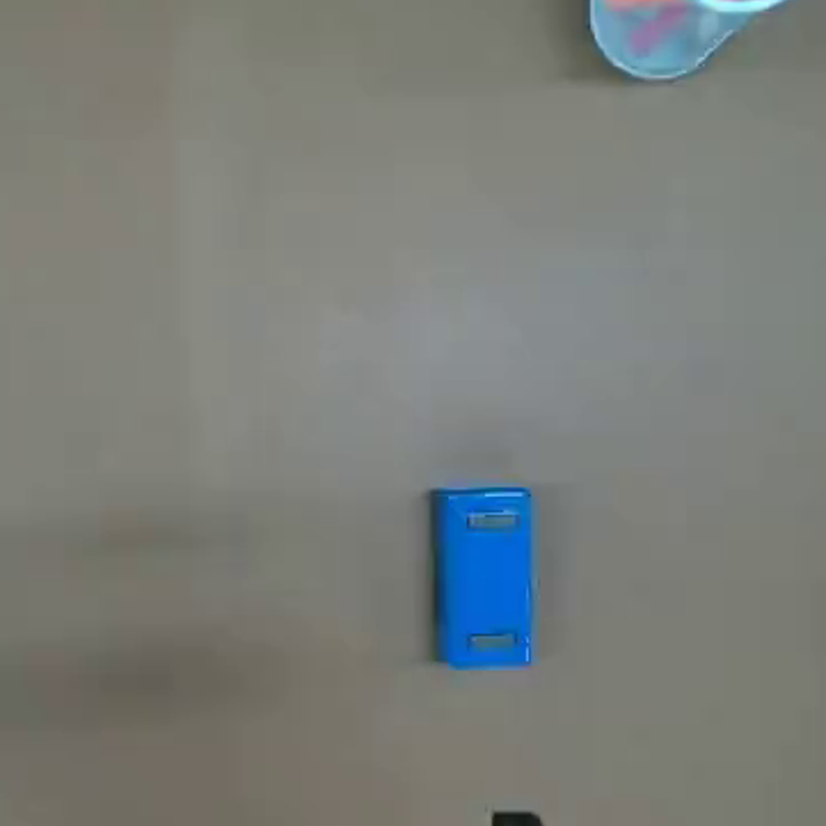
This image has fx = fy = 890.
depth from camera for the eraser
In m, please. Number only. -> 0.53
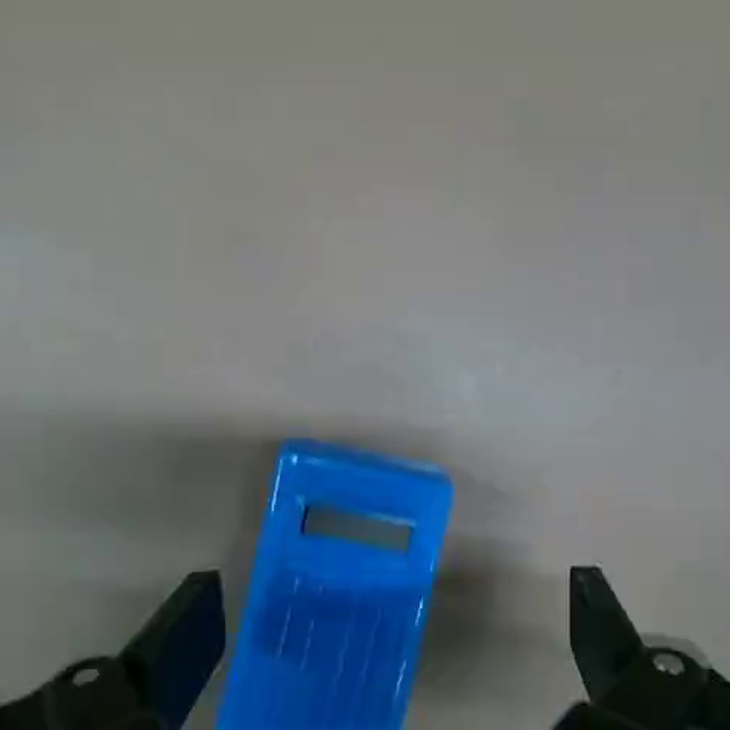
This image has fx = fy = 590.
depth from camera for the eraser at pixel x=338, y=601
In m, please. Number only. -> 0.16
